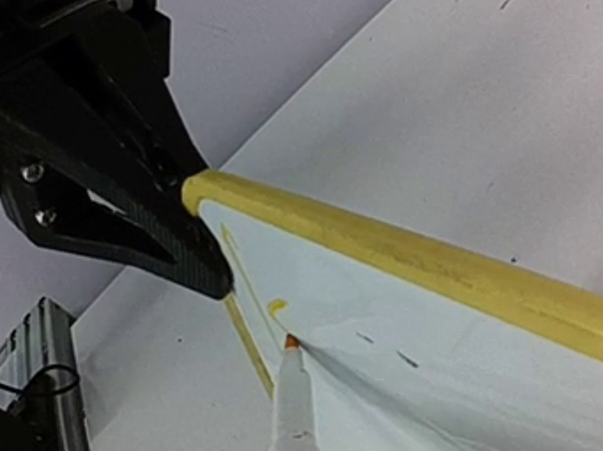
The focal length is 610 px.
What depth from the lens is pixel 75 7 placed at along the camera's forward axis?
0.17 meters

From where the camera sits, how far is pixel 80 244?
0.18 m

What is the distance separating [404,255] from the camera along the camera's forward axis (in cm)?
8.6

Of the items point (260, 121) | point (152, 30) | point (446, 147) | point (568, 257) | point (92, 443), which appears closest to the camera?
point (152, 30)

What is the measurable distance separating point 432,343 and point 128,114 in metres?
0.11

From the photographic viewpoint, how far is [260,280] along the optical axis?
0.14 m

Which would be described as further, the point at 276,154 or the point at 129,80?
the point at 276,154

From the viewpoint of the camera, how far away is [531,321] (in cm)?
6.8

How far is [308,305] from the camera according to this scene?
0.404ft

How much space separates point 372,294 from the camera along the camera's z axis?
9.8 cm

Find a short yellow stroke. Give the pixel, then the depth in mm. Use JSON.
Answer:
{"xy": [274, 310], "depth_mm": 141}

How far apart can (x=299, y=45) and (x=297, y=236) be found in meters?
0.54

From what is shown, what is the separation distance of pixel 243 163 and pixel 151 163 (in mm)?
434

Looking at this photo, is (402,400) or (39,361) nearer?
(402,400)

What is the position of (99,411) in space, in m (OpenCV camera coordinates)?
(-0.177, 0.162, 0.498)

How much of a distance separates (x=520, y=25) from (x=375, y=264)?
0.43 metres

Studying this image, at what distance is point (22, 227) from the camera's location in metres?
0.18

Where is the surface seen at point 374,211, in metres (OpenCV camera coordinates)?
(0.052, -0.010, 0.435)
